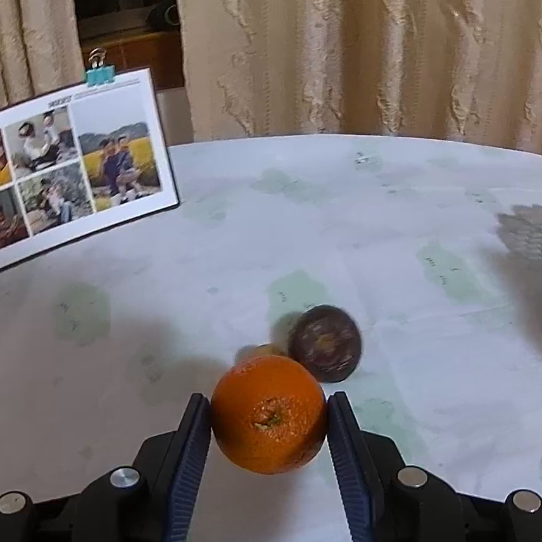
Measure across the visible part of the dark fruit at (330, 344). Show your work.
Actual span ≈ 4.0 cm
Endpoints: (299, 318), (356, 366)
Apparent span = √((356 − 299)² + (366 − 318)²) = 75 px
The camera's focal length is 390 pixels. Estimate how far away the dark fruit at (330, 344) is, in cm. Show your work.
Distance = focal length × actual span ÷ apparent span = 390 × 4.0 ÷ 75 = 20.8 cm
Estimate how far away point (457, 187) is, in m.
0.398
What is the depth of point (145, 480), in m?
0.074
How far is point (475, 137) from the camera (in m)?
0.761
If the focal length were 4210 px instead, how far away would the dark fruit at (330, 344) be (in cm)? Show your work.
Distance = focal length × actual span ÷ apparent span = 4210 × 4.0 ÷ 75 = 224.5 cm
